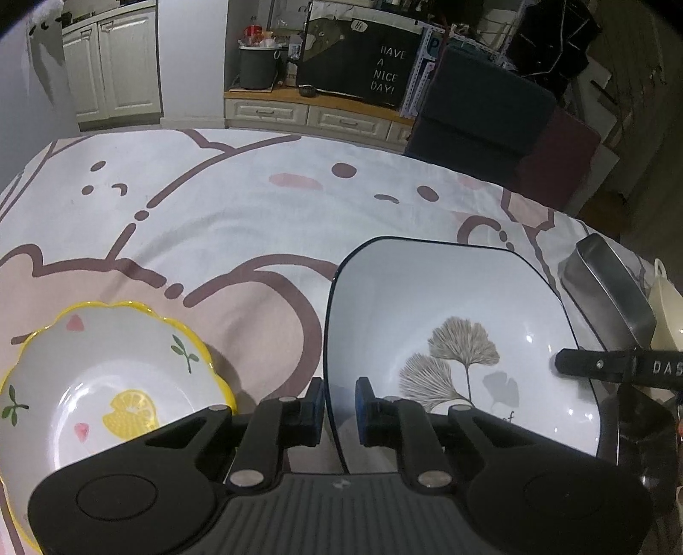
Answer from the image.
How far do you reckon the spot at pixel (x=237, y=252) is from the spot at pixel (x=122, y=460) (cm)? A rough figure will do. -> 19 cm.
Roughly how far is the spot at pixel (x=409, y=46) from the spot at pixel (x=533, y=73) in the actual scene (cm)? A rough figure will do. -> 70 cm.
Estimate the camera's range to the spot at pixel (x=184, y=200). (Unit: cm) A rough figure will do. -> 24 cm.
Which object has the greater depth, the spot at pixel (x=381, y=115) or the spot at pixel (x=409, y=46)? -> The spot at pixel (x=381, y=115).
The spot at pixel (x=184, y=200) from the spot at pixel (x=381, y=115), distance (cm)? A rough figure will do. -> 172 cm.
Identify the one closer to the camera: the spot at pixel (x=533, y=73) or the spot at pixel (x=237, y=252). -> The spot at pixel (x=237, y=252).
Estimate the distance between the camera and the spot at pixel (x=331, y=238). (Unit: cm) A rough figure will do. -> 25 cm.
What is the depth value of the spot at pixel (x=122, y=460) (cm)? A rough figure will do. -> 6 cm.
